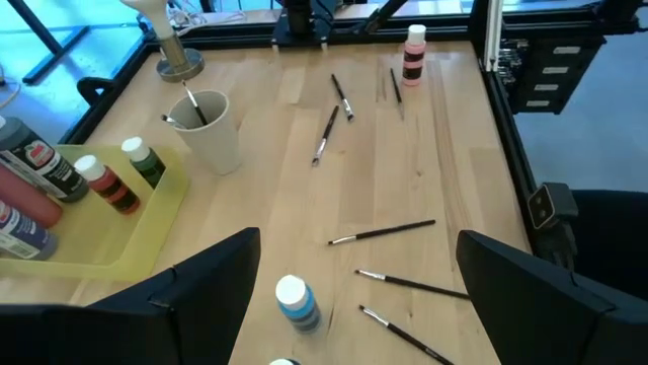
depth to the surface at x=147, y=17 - 60.0 centimetres.
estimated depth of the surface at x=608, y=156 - 154.1 centimetres.
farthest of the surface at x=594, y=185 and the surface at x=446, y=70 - The surface at x=594, y=185.
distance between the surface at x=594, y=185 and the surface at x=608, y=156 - 21.2 centimetres.
